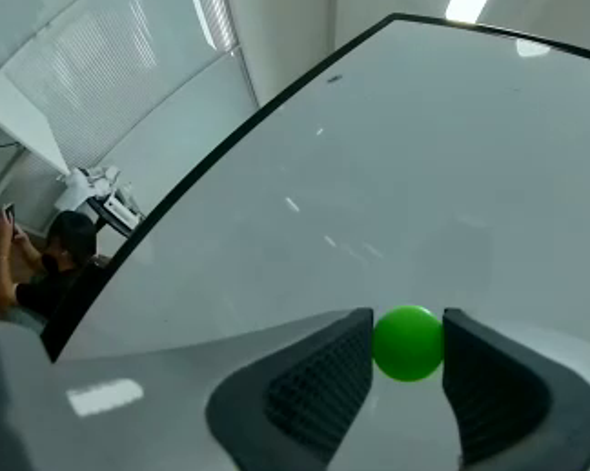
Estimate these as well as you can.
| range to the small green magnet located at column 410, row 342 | 10.2cm. |
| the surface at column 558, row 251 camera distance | 13.3cm. |
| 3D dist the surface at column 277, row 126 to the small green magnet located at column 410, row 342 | 28.7cm. |
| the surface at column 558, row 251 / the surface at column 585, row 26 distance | 197.4cm. |
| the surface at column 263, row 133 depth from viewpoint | 32.7cm. |
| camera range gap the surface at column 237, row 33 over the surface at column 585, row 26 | 150.2cm. |
